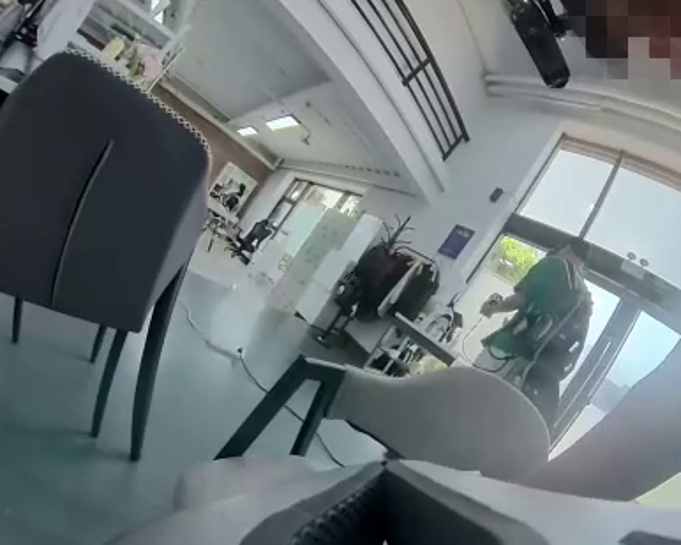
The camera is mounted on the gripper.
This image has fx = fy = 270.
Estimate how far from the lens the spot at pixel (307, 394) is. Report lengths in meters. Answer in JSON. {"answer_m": 1.59}
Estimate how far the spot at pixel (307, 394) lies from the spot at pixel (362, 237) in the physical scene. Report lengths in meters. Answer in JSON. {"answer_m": 2.47}
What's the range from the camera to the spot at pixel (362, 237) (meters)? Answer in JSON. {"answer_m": 3.66}
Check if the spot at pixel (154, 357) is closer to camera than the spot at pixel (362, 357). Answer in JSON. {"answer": true}
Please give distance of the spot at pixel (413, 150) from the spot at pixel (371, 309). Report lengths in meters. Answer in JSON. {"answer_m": 2.05}
